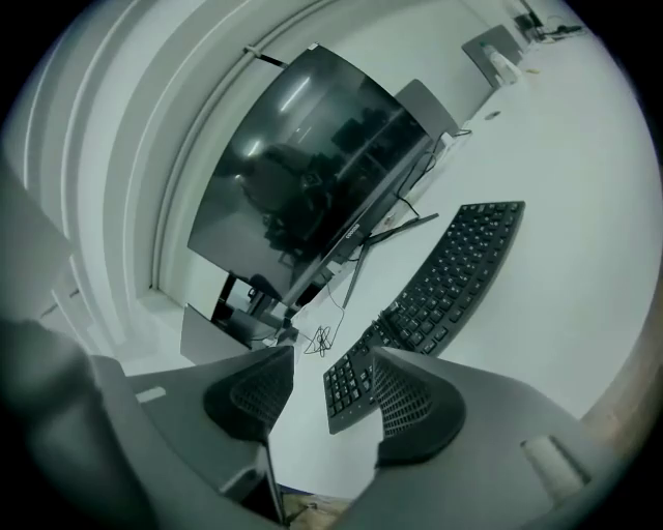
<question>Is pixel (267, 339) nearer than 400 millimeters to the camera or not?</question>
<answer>no</answer>
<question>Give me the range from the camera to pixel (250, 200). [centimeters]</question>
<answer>The camera is 32.2 centimeters from pixel (250, 200).</answer>
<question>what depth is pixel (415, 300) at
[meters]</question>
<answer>I'd estimate 0.221 meters.</answer>
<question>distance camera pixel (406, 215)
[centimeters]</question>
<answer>Maybe 41.2 centimeters.</answer>
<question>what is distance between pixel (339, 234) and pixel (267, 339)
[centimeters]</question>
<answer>Around 67.6 centimeters.</answer>
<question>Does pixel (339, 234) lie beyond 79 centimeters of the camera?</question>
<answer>no</answer>
